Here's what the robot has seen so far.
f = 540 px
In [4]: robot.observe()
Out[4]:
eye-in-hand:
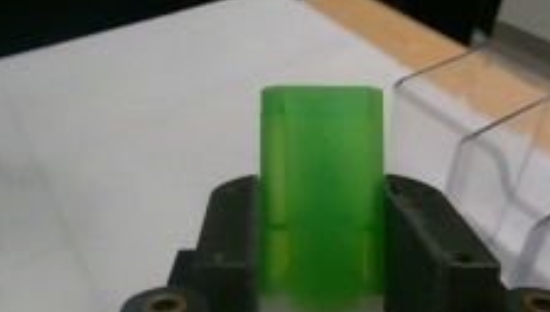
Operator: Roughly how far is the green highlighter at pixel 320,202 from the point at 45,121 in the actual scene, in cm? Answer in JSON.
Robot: {"estimate_cm": 35.8}
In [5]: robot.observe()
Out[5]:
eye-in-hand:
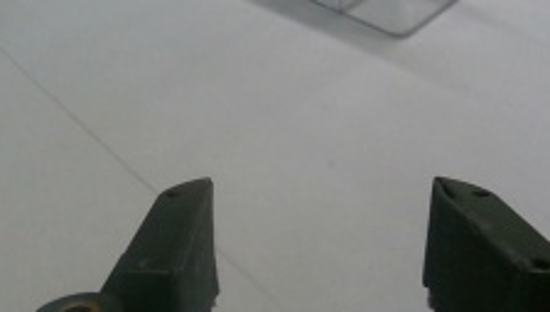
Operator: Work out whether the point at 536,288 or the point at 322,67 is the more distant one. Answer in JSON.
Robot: {"estimate": "point at 322,67"}
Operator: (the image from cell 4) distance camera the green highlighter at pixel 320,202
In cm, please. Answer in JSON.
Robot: {"estimate_cm": 9.3}
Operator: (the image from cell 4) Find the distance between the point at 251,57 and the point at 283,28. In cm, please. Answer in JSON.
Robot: {"estimate_cm": 6.3}
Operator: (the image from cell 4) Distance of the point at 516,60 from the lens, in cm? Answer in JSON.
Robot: {"estimate_cm": 177.5}
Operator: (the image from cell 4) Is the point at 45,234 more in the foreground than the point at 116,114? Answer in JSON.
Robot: {"estimate": true}
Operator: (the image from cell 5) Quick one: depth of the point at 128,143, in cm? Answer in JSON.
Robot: {"estimate_cm": 25.7}
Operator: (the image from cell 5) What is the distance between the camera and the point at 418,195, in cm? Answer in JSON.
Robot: {"estimate_cm": 21.9}
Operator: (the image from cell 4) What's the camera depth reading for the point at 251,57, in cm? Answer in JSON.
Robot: {"estimate_cm": 47.5}
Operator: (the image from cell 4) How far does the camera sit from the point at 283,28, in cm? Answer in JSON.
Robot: {"estimate_cm": 51.8}
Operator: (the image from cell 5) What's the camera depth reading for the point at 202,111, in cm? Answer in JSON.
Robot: {"estimate_cm": 27.0}
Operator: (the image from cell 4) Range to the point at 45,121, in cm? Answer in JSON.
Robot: {"estimate_cm": 40.1}
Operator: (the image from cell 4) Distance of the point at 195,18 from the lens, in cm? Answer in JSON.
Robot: {"estimate_cm": 53.1}
